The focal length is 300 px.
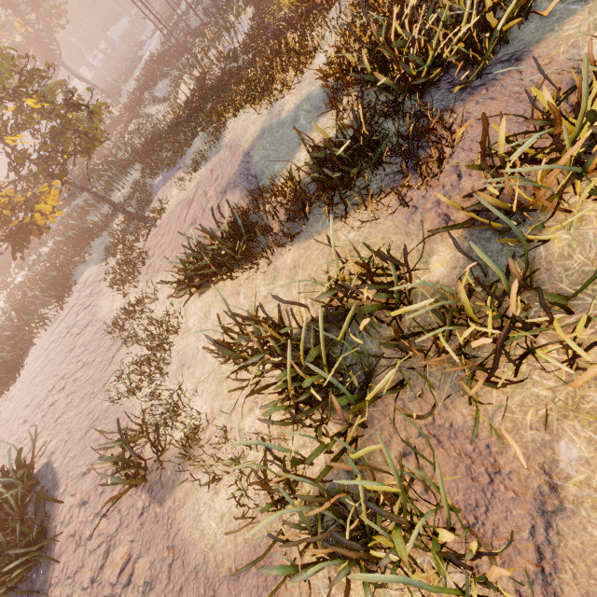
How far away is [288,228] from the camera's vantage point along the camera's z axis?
20.9 feet

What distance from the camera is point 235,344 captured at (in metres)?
5.36

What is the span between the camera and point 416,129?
529 cm

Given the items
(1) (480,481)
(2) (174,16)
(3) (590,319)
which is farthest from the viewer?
(2) (174,16)

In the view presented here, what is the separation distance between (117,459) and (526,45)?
9.81 meters

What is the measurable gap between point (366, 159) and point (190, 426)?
5.77 meters

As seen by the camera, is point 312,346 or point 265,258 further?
point 265,258

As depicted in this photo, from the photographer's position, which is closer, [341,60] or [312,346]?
[312,346]

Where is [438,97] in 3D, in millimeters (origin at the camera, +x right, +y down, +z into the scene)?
(2464, -3528, 5238)

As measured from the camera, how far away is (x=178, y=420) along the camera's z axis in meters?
6.11

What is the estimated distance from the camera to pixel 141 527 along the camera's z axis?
199 inches

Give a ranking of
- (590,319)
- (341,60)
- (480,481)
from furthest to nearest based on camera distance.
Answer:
1. (341,60)
2. (480,481)
3. (590,319)

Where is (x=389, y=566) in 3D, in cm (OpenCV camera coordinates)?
(95, 280, 312)

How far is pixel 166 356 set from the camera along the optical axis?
24.5 ft

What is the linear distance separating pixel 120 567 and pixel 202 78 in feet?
70.7

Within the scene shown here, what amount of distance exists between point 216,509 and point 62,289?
1312 centimetres

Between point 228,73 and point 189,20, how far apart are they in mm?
24361

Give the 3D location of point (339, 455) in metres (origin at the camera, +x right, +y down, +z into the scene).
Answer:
(0.49, 1.89, 3.59)

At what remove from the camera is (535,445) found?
9.38ft

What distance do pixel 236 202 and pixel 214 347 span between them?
13.9 feet

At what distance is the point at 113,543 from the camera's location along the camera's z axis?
5141mm

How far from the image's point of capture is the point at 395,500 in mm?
2988

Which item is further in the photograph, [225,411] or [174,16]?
[174,16]
